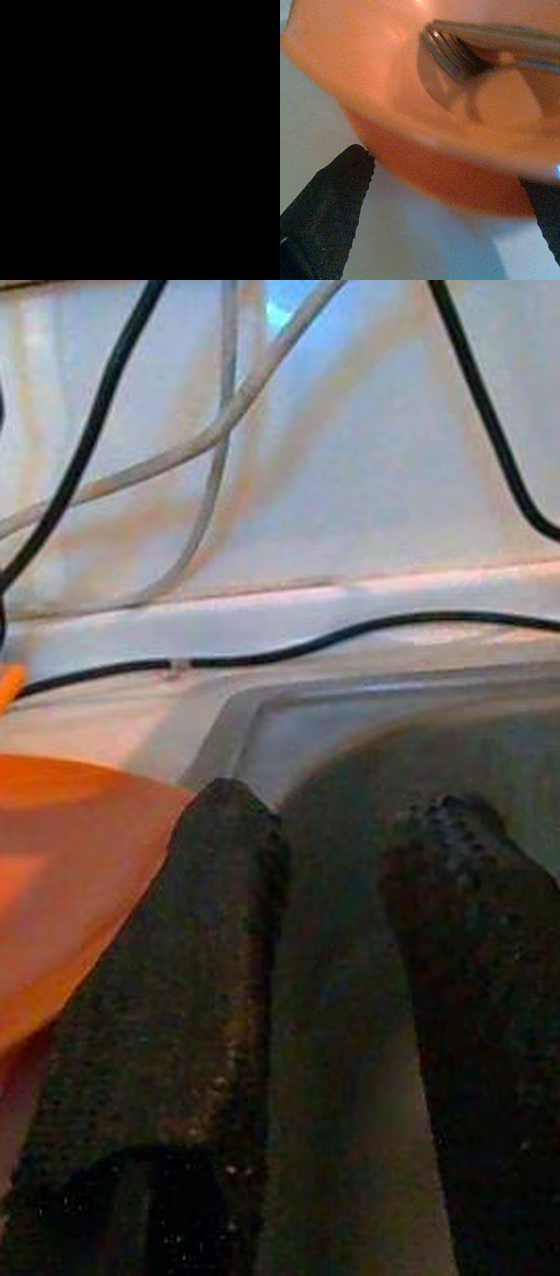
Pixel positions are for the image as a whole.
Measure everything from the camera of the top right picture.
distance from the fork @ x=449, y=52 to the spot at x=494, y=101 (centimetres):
3.7
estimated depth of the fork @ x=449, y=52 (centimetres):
12.7
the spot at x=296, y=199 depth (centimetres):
6.7
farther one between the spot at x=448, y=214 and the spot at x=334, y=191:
spot at x=448, y=214
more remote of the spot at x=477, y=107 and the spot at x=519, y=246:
spot at x=477, y=107
